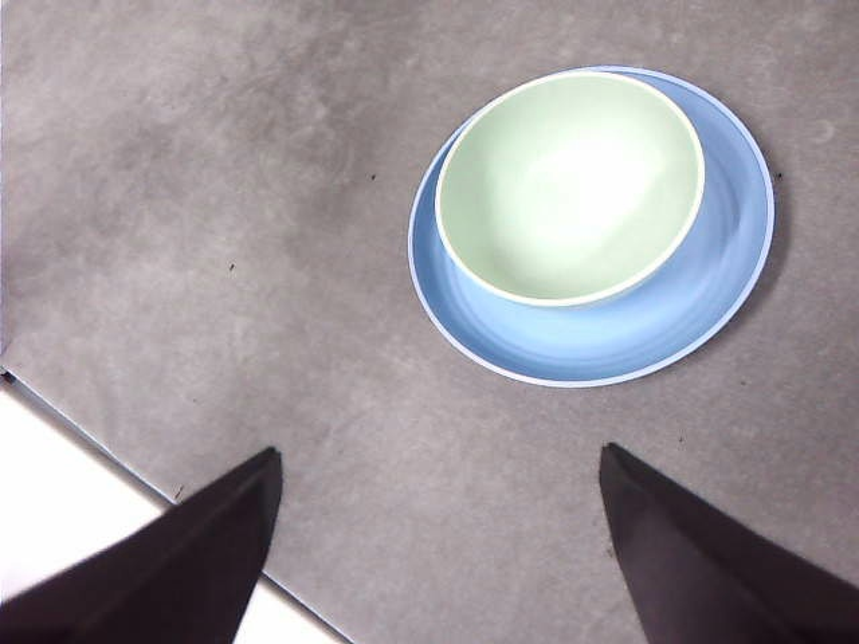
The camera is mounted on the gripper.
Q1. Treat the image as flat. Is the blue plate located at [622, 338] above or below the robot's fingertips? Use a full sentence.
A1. The blue plate located at [622, 338] appears above the robot's fingertips in the image.

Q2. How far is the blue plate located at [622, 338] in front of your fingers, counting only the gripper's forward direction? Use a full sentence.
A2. To be level with the blue plate located at [622, 338], the gripper must still advance 200 mm.

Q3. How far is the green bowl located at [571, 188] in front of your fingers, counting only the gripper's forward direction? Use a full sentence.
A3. To be level with the green bowl located at [571, 188], the gripper must still advance 275 mm.

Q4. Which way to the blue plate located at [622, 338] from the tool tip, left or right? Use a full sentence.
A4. To center on the blue plate located at [622, 338], the arm must translate right.

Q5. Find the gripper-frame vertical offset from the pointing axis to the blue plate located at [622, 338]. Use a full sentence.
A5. The gripper's vertical error to the blue plate located at [622, 338], expressed in its own frame, is 57 mm down.

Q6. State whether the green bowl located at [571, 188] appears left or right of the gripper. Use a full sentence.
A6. In the photo, the green bowl located at [571, 188] is found to the right of the gripper.

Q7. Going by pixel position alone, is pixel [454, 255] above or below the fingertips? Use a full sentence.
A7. Pixel [454, 255] appears above the fingertips in the shot.

